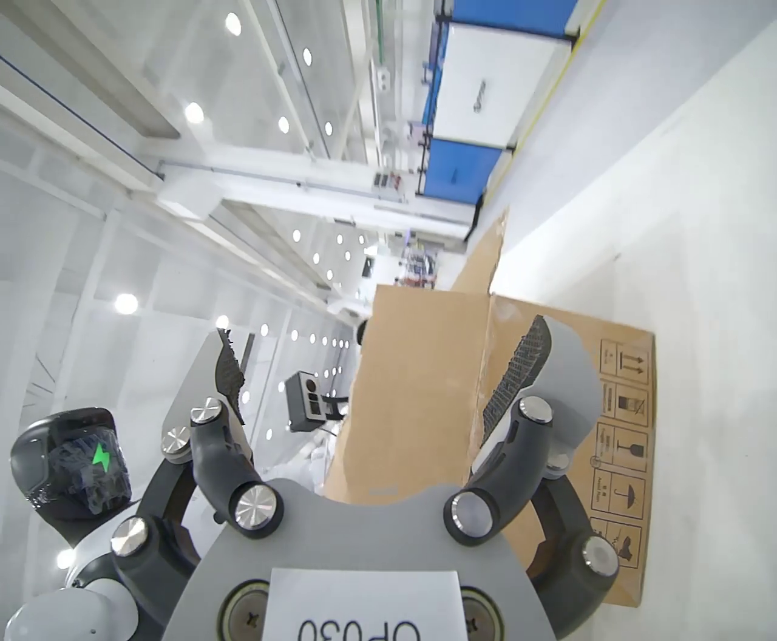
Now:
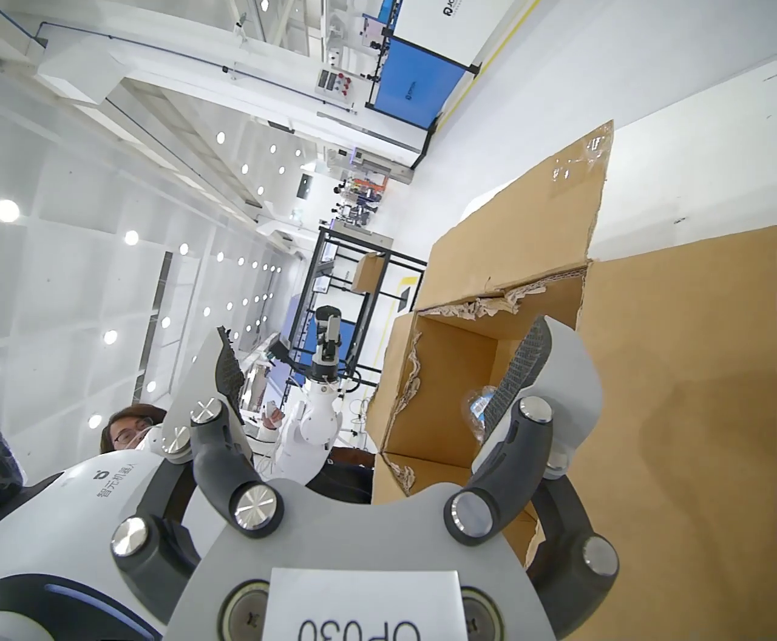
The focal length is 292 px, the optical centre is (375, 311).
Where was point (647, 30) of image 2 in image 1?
[653, 86]
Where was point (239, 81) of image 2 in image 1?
[310, 191]
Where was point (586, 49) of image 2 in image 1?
[602, 114]
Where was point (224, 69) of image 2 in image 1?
[298, 184]
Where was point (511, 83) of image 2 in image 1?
[541, 155]
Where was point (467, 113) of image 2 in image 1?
[507, 186]
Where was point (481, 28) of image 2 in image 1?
[507, 114]
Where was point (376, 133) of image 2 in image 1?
[427, 215]
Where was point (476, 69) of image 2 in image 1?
[512, 148]
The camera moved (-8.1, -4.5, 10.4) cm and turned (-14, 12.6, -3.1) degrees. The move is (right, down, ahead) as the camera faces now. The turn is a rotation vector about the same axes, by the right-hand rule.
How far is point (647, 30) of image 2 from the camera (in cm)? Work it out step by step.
In image 1: (653, 86)
Lens distortion: too large to triangulate
Depth by eye ≈ 102.5 cm
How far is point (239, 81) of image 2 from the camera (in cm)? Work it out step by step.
In image 1: (310, 191)
Lens distortion: too large to triangulate
Depth by eye ≈ 369.1 cm
